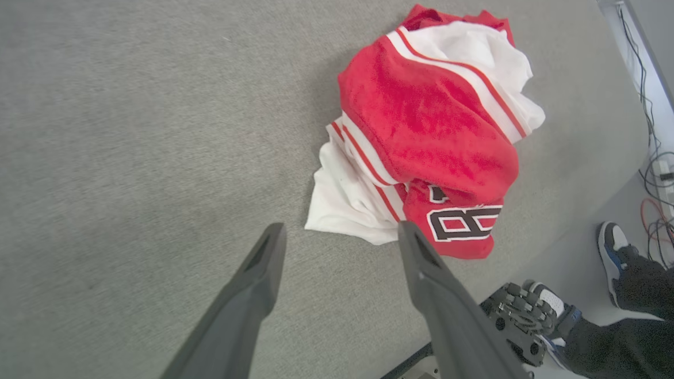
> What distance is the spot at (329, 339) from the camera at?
Approximately 22.0 cm.
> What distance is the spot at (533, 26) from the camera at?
Approximately 36.0 cm.
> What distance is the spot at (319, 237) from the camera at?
Approximately 22.2 cm.
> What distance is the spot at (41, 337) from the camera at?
Approximately 16.1 cm.
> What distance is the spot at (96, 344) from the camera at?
Approximately 16.9 cm.
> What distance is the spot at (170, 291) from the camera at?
Approximately 18.5 cm.
